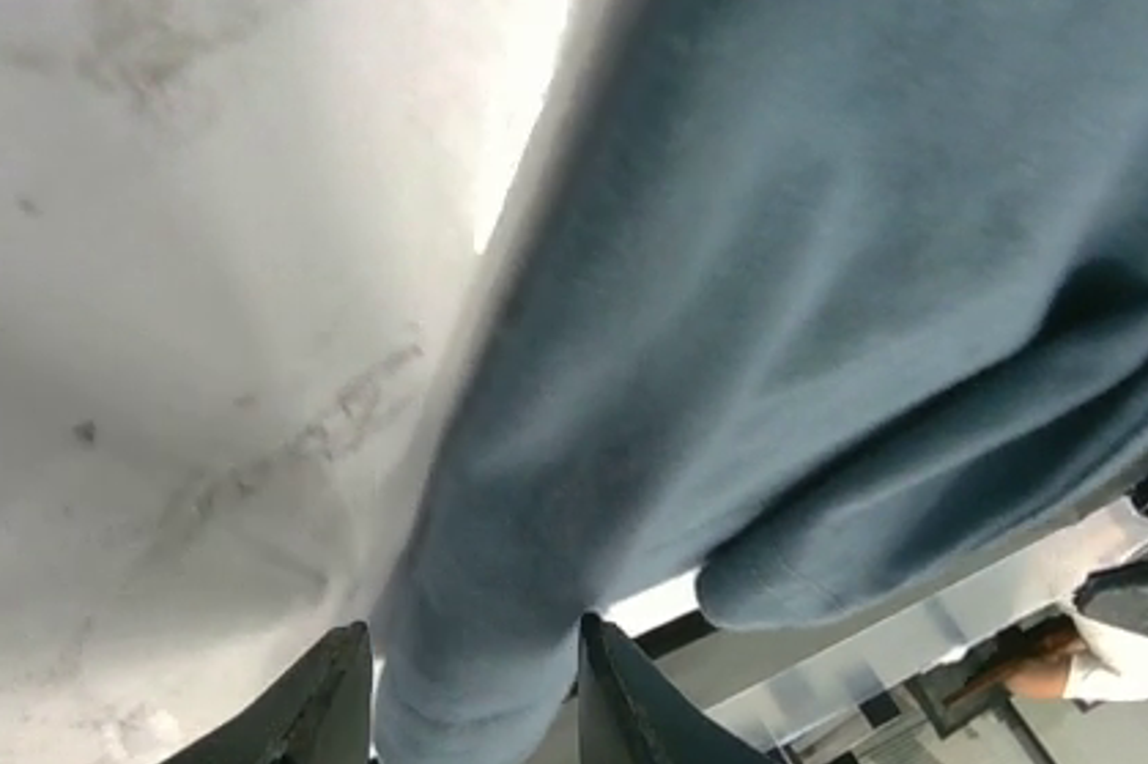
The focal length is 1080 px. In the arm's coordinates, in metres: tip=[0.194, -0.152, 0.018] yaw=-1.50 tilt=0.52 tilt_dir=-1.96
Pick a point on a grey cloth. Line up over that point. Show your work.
Grey cloth: at (946, 190)
Spot straight below the gripper: (447, 609)
Error right in the picture ≈ 0.053 m
Error up in the picture ≈ 0.063 m
Picture right, in the arm's axes = (cos(yaw), sin(yaw)) = (cos(-1.50), sin(-1.50)) = (0.071, -0.997)
Picture up, in the arm's axes = (-sin(yaw), cos(yaw)) = (0.997, 0.071)
Move = error right × picture right + error up × picture up = 0.053 × (0.071, -0.997) + 0.063 × (0.997, 0.071) = (0.067, -0.048) m
Target = tip + move = (0.194, -0.152) + (0.067, -0.048) = (0.261, -0.200) m
Distance to move = √(0.067² + (-0.048)²) = 0.082 m
Lined up already (within 0.02 m)? 0.082 ≥ 0.02, so no
